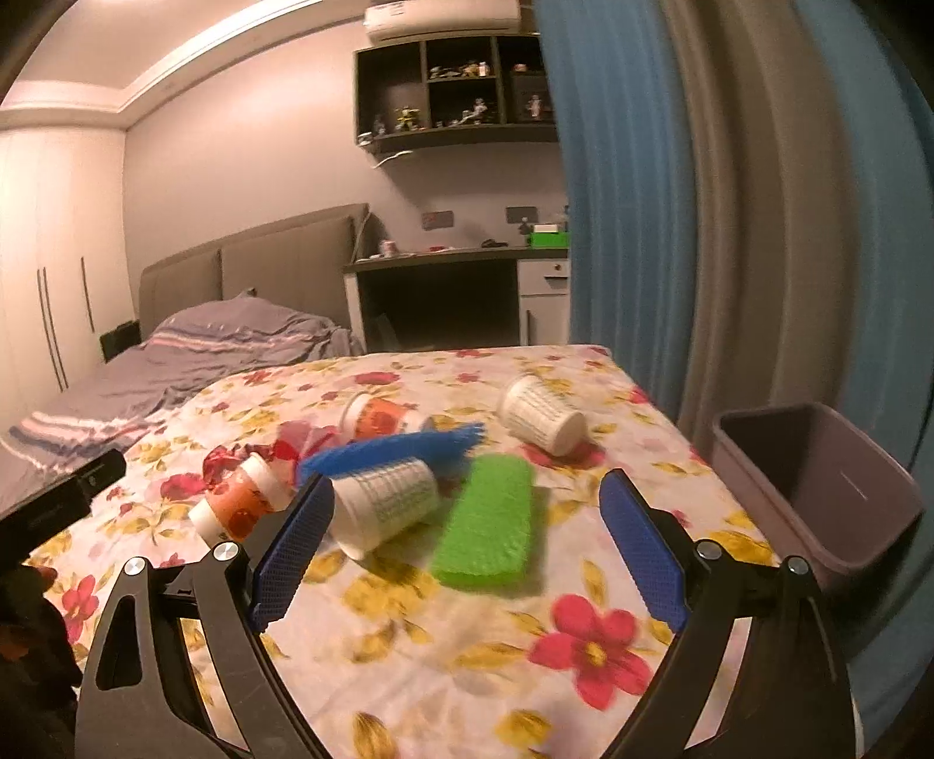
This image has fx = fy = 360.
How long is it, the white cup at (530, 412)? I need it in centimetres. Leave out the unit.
9.5
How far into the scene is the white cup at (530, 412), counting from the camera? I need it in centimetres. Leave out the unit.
35.7
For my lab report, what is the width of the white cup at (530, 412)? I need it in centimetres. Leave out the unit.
5.7
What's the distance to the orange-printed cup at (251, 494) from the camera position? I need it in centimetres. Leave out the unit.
23.4
